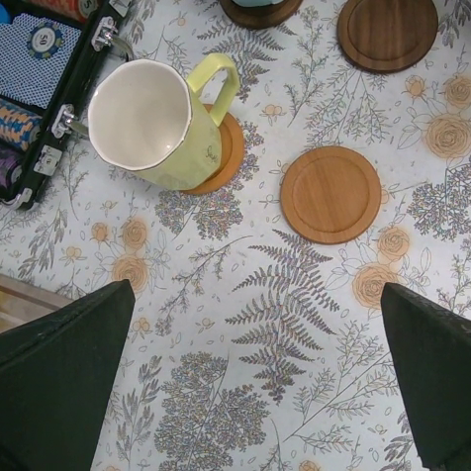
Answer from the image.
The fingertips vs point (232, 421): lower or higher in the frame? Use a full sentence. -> The fingertips are higher in the frame.
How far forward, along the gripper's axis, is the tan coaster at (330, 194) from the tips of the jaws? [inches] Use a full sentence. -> For the fingertips to be even with the tan coaster at (330, 194), the arm must advance 7.7 inches.
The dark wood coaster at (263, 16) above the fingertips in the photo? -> Yes.
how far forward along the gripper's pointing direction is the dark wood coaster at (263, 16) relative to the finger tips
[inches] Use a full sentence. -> The gripper's remaining advance to be level with the dark wood coaster at (263, 16) is 13.8 inches.
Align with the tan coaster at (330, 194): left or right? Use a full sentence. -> To line up with the tan coaster at (330, 194), the gripper must shift right.
